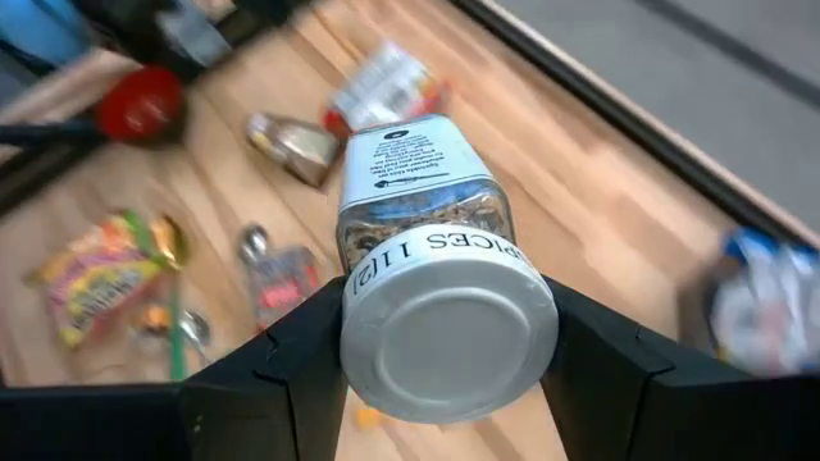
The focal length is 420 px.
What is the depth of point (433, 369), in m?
0.09
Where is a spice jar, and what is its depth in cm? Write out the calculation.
Location: (419, 181)
Opposite edges: (341, 202), (491, 174)
Size in pixels = √((491 - 341)² + (202 - 174)²) = 153 px
True size ≈ 3.8 cm
Depth = focal length × true size / size in pixels = 420 × 3.8 / 153 = 10.4 cm
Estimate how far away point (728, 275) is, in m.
0.33
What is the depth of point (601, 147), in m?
0.47
